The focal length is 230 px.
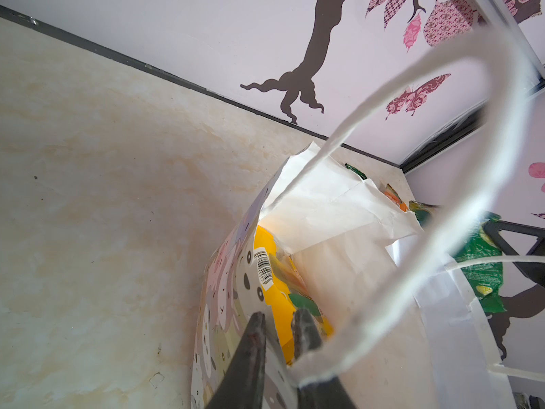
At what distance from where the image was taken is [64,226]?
0.290 meters

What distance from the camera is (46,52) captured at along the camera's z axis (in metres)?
0.373

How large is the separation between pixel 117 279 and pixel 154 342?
0.086 meters

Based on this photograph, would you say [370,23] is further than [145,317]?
Yes

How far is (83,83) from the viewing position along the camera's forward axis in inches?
15.04

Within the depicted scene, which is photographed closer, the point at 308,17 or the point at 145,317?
the point at 145,317

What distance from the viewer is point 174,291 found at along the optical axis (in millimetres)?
319

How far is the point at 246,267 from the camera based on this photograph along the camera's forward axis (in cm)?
12.6

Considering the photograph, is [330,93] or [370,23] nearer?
[370,23]

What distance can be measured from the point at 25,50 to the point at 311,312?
563mm

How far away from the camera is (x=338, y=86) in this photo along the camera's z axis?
60.1cm

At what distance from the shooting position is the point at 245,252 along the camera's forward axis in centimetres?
13.0

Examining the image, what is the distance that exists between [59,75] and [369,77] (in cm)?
65.0

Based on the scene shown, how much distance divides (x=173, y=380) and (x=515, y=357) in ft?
2.918

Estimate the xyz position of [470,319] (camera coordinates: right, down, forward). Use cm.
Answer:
(17.1, 9.3, 19.6)

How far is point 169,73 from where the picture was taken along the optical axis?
502 mm

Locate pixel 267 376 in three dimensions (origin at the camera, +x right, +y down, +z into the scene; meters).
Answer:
(-0.002, 0.067, 0.097)

